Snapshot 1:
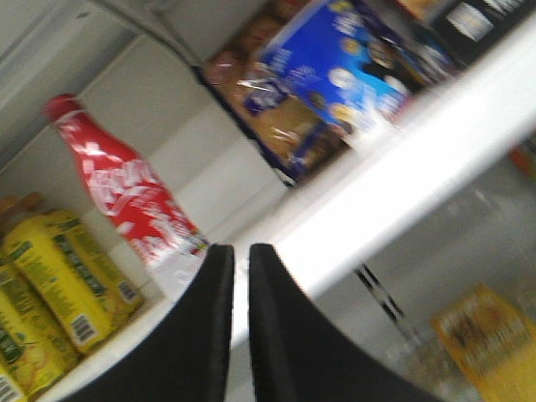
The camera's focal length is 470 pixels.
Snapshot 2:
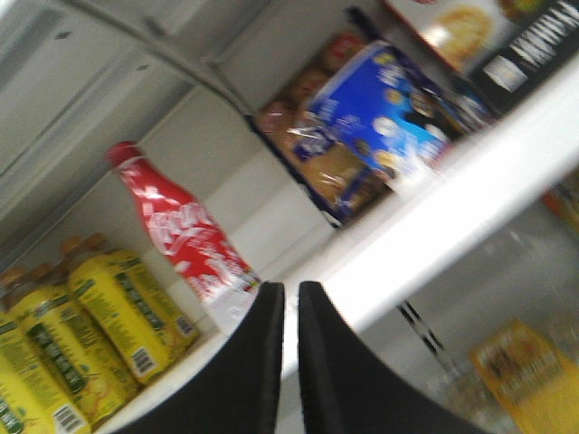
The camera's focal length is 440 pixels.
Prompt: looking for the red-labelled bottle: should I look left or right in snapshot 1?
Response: left

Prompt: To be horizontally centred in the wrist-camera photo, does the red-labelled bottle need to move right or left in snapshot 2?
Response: right

